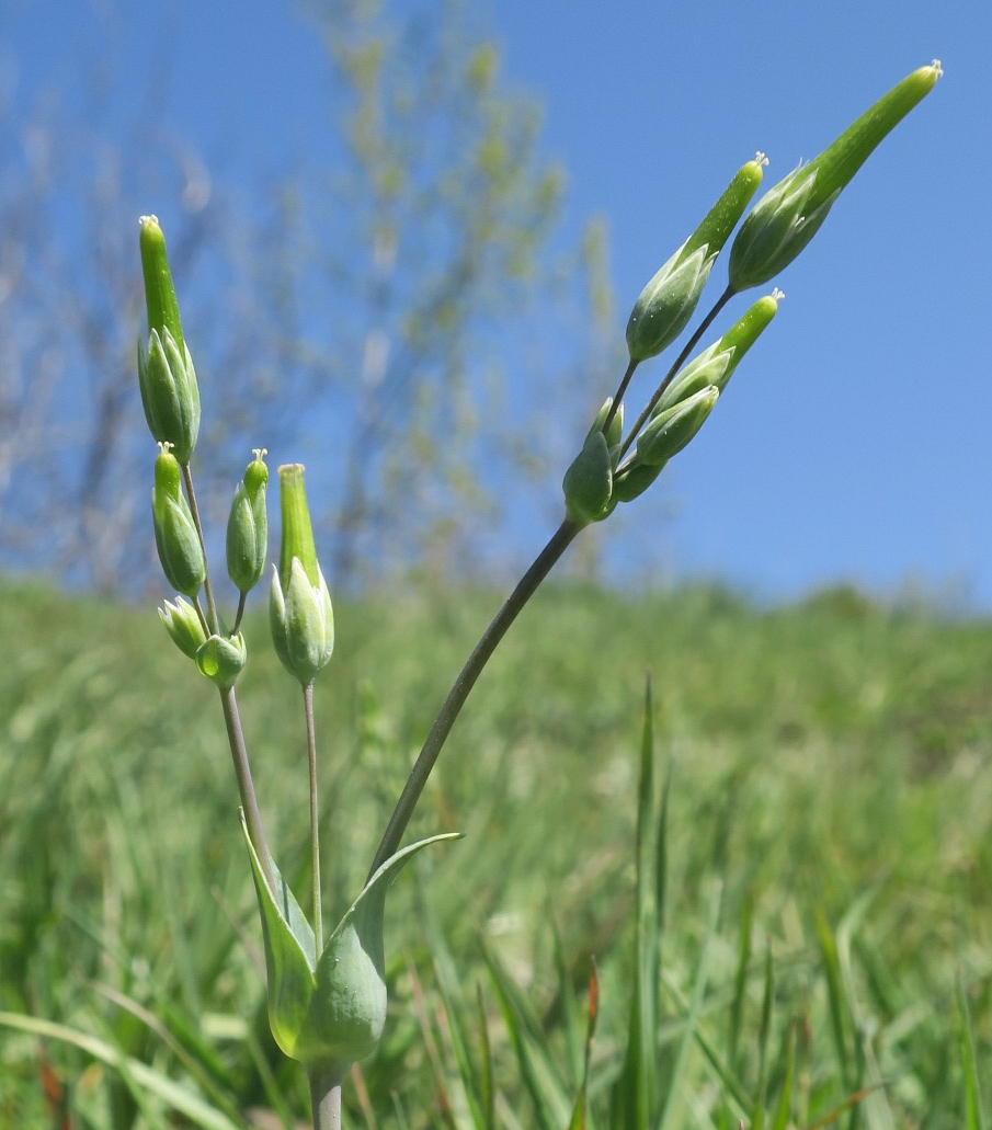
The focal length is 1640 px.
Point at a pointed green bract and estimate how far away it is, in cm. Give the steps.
Position in the image: (332, 980)
Edge pixels: (315, 1068), (394, 855)
Apparent span = √((394 − 315)² + (1068 − 855)²) = 227 px
Physical span ≈ 1.5 cm
Depth = focal length × physical span ÷ apparent span = 1640 × 1.5 ÷ 227 = 10.8 cm
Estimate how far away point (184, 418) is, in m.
0.109
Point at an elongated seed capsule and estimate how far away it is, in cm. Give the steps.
Position in the image: (817, 186)
Edge pixels: (731, 288), (934, 60)
Apparent span = √((934 − 731)² + (288 − 60)²) = 305 px
Physical span ≈ 2.0 cm
Depth = focal length × physical span ÷ apparent span = 1640 × 2.0 ÷ 305 = 10.8 cm
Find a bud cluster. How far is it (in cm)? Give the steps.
Position in the image: (684, 290)
Edge pixels: (568, 521), (934, 60)
Apparent span = √((934 − 568)² + (521 − 60)²) = 589 px
Physical span ≈ 3.8 cm
Depth = focal length × physical span ÷ apparent span = 1640 × 3.8 ÷ 589 = 10.6 cm
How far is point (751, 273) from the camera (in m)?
0.106
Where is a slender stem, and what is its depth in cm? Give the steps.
Position in the image: (467, 685)
Edge pixels: (368, 875), (565, 522)
Apparent span = √((565 − 368)² + (875 − 522)²) = 404 px
Physical span ≈ 2.6 cm
Depth = focal length × physical span ÷ apparent span = 1640 × 2.6 ÷ 404 = 10.6 cm
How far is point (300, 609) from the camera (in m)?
0.111
